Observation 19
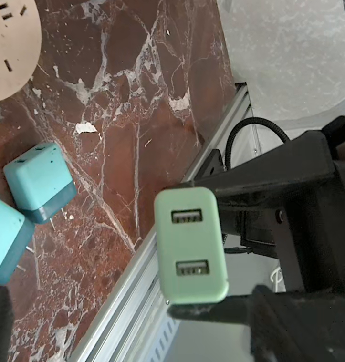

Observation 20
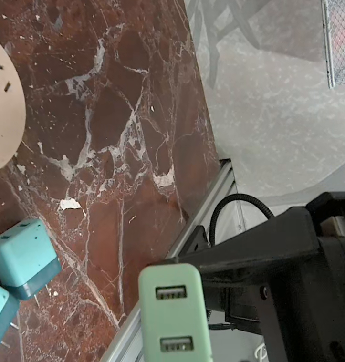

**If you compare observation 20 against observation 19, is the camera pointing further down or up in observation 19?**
down

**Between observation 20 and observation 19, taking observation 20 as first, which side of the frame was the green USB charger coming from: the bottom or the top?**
the bottom

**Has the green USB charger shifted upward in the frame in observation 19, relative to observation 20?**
yes

